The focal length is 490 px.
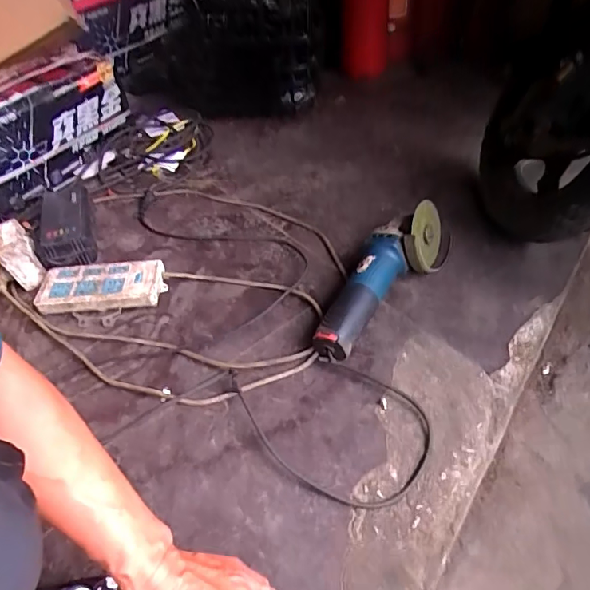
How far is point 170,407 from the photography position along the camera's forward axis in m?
0.644

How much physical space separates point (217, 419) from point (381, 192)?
2.154 ft

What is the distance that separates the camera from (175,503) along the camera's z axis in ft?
1.835

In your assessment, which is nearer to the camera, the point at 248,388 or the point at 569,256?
the point at 248,388

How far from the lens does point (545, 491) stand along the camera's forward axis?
58.7cm

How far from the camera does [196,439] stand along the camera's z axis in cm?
61.6

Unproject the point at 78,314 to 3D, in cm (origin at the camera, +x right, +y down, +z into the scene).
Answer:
(-34.2, 3.2, 77.6)

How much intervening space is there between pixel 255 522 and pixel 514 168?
67.8cm

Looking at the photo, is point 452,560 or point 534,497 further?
point 534,497

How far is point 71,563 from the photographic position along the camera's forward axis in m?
0.520

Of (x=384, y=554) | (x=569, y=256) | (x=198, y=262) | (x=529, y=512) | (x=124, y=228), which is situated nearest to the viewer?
(x=384, y=554)

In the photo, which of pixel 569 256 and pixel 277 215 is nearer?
pixel 569 256

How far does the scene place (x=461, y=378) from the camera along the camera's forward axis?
0.635m

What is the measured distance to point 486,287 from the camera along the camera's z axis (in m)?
0.747

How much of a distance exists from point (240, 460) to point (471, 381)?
0.306m

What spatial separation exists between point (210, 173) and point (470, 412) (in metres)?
0.756

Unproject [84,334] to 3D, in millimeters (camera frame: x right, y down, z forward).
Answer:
(-325, 60, 756)

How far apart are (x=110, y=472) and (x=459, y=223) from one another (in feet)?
2.370

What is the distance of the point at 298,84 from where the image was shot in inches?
47.85

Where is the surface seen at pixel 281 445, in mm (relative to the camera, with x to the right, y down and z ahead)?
(-16, 181, 596)

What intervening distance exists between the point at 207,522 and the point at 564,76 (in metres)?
0.682

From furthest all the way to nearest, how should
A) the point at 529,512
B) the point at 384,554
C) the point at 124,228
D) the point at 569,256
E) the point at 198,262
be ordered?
the point at 124,228 → the point at 198,262 → the point at 569,256 → the point at 529,512 → the point at 384,554

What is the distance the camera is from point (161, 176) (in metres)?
1.102
